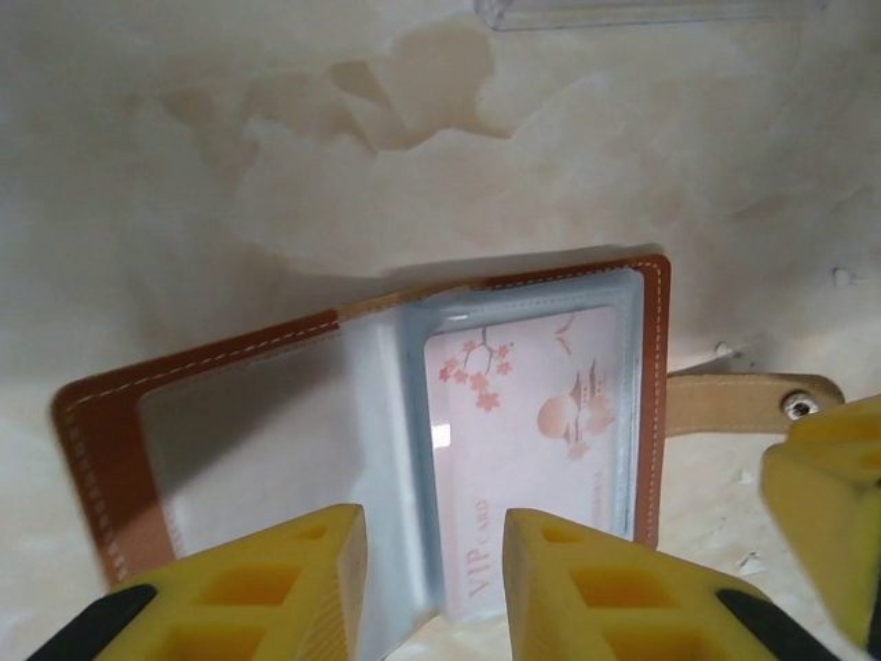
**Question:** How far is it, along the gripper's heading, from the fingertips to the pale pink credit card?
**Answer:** 5.2 cm.

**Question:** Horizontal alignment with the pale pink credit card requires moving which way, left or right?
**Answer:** Right.

